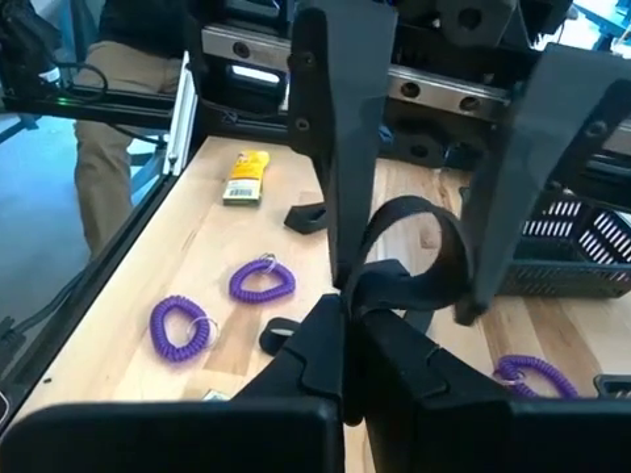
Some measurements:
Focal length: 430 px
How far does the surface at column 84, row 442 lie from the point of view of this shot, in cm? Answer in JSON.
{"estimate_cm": 3.5}
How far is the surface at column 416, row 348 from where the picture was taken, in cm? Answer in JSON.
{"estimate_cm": 7.5}
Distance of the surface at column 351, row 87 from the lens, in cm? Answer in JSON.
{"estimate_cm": 11.8}
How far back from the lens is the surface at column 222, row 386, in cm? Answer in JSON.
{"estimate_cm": 28.9}
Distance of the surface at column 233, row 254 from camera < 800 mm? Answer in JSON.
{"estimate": true}
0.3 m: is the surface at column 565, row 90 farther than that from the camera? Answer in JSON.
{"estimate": false}
